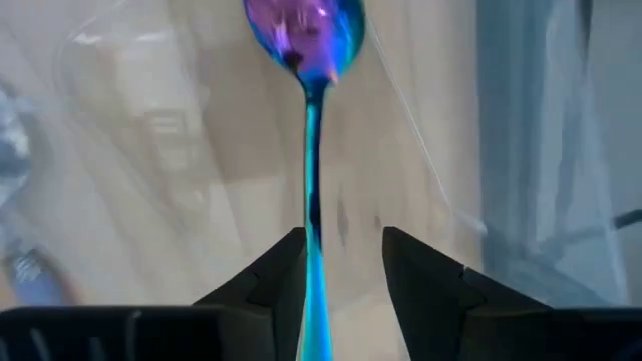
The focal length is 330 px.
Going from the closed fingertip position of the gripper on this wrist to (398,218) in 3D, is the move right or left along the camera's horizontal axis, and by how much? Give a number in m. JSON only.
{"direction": "right", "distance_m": 0.033}

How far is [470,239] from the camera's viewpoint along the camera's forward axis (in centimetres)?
19.3

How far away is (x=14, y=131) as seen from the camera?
12.2cm

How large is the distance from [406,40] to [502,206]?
0.371ft

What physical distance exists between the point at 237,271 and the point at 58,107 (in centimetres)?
10.3

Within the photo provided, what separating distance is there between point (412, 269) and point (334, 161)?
0.275 feet

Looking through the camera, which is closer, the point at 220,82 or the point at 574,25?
the point at 220,82

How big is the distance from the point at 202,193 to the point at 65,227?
0.191ft

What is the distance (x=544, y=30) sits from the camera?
160 millimetres

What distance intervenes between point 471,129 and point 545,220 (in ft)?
0.286

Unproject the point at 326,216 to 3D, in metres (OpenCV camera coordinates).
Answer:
(0.004, 0.017, 0.165)

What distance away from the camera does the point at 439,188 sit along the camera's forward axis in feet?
0.578

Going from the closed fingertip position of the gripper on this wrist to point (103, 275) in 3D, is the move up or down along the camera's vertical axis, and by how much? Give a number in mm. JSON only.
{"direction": "down", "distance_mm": 24}

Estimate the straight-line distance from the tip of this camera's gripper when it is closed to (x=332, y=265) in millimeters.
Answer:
72

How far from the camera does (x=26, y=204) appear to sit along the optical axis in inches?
5.14

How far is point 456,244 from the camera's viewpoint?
192mm

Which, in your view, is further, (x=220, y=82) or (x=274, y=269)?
(x=220, y=82)

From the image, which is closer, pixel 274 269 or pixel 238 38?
pixel 274 269

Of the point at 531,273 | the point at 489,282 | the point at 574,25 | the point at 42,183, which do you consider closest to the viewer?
the point at 489,282

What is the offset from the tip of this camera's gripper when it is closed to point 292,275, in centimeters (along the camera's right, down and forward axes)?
(-1.6, 0.2, -3.7)

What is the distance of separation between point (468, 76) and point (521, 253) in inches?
4.79

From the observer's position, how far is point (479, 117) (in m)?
0.168

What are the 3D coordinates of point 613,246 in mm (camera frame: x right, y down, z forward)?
(208, 45, 225)

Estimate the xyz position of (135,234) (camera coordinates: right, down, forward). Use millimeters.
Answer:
(-83, 24, 145)

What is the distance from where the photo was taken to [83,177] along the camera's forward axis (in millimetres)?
133

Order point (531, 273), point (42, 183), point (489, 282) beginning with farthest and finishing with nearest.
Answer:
1. point (531, 273)
2. point (42, 183)
3. point (489, 282)

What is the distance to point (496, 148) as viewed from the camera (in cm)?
17.6
